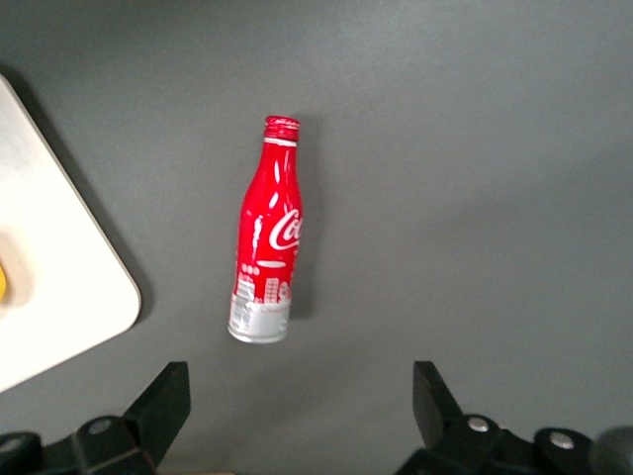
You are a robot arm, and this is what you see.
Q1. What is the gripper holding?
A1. nothing

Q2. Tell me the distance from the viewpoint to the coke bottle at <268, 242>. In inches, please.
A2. 11.9

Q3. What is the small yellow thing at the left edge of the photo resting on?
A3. a white board or tray

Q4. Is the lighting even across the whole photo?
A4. no, some areas are darker

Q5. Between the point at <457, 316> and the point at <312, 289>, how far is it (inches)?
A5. 5.6

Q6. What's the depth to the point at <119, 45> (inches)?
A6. 12.6

